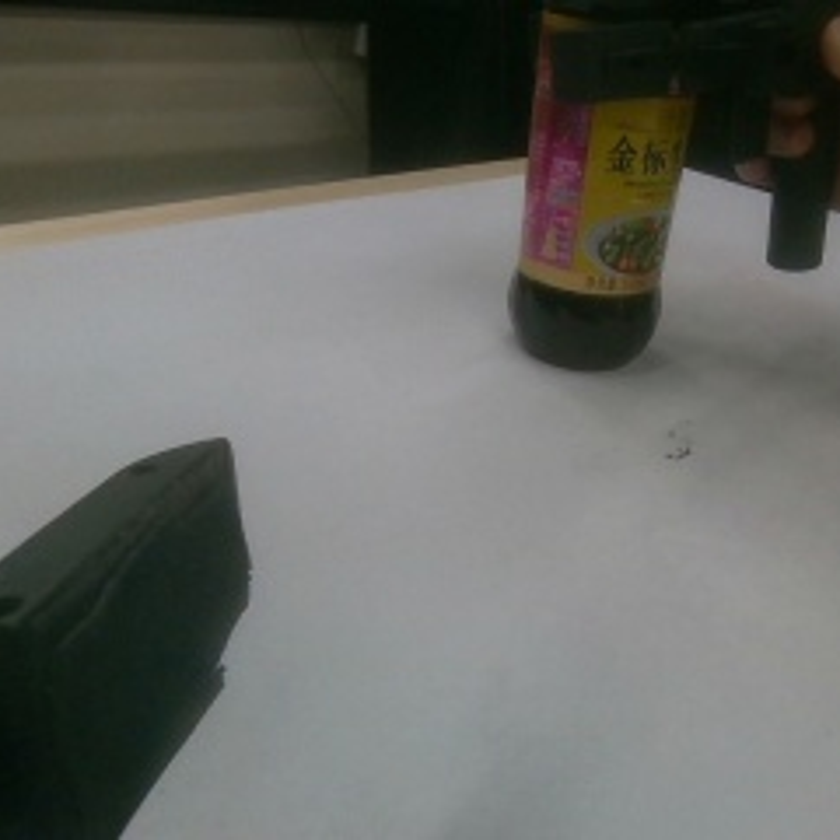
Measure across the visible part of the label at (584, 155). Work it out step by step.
Real span ≈ 5.8 cm
Opposite edges: (529, 150), (682, 165)
Span in pixels = √((682 - 529)² + (165 - 150)²) = 154 px
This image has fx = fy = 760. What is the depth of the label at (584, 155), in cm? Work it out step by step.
Distance from the camera = focal length × real span / span in pixels = 760 × 5.8 / 154 = 28.6 cm
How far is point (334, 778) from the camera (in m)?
0.15
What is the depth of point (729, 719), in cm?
17.9
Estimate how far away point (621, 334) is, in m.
0.31
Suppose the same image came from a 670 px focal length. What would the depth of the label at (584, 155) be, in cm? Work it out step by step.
Distance from the camera = focal length × real span / span in pixels = 670 × 5.8 / 154 = 25.2 cm
